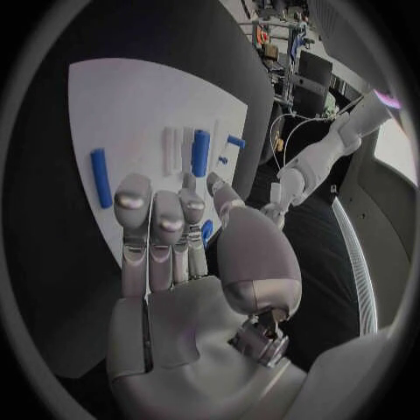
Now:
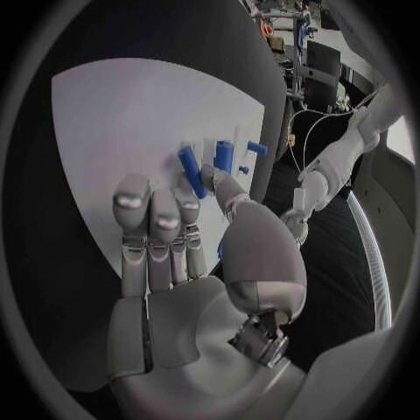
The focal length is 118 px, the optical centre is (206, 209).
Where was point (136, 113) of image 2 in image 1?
[132, 100]
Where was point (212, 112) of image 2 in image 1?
[194, 106]
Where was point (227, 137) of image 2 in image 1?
[206, 128]
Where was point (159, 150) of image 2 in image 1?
[148, 132]
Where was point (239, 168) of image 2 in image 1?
[218, 158]
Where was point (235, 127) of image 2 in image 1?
[216, 121]
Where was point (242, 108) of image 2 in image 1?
[224, 105]
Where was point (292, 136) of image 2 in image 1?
[280, 141]
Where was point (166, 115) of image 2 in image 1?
[155, 105]
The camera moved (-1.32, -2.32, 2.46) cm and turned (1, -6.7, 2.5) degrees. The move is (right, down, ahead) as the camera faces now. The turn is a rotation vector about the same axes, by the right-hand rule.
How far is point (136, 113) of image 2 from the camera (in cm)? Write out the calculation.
Same point in image 1: (132, 100)
Lens distortion: too large to triangulate
Depth by eye ≈ 7.5 cm
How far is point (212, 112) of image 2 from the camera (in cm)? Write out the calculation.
Same point in image 1: (194, 106)
Lens distortion: too large to triangulate
Depth by eye ≈ 13.5 cm
